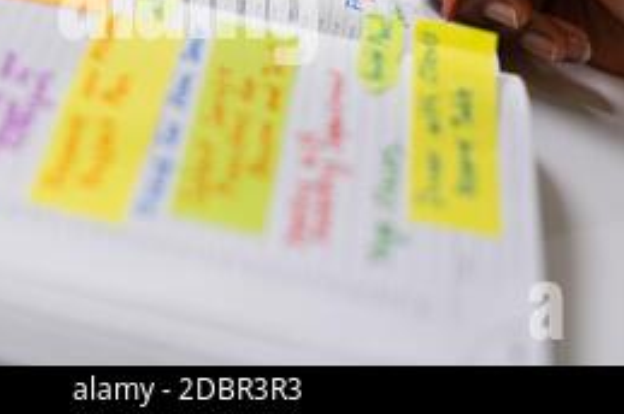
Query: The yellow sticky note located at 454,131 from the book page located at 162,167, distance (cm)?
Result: 8.7 cm
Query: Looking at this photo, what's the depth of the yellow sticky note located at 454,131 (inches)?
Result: 18.4 in
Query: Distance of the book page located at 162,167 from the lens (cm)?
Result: 44.0 cm
